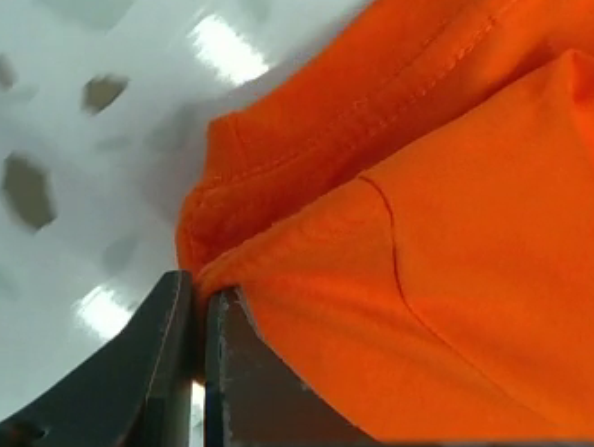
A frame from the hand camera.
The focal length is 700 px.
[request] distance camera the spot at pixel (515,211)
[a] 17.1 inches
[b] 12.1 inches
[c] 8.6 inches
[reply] c
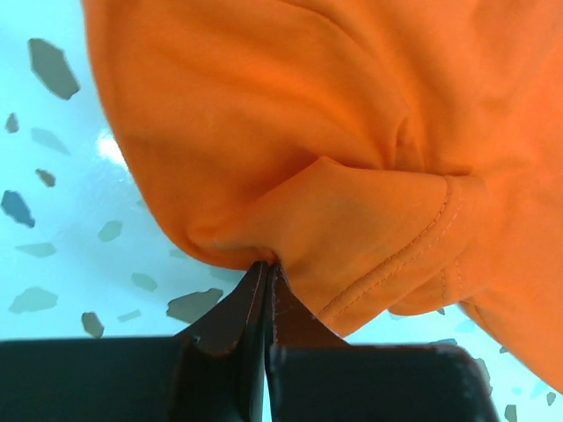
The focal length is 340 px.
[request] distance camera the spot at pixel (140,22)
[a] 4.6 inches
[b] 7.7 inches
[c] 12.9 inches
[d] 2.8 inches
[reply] a
